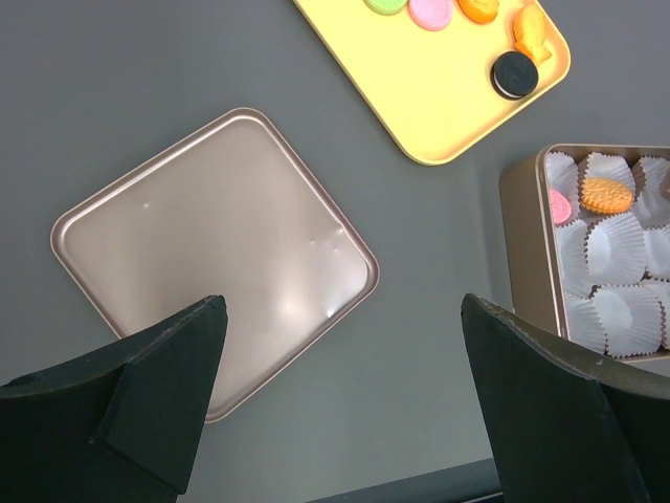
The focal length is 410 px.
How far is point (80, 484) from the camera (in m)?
0.072
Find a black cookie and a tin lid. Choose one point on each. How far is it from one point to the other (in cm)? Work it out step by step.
Black cookie: pixel (515, 73), depth ~ 38.9 cm
Tin lid: pixel (209, 262), depth ~ 31.7 cm
Gap in the image plane ~ 32.4 cm
Depth gap = 38.9 - 31.7 = 7.2 cm
Distance = sqrt(gap in the image plane**2 + depth gap**2) = sqrt(32.4**2 + 7.2**2) = 33.2 cm
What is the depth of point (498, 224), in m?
0.380
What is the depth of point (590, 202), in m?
0.372
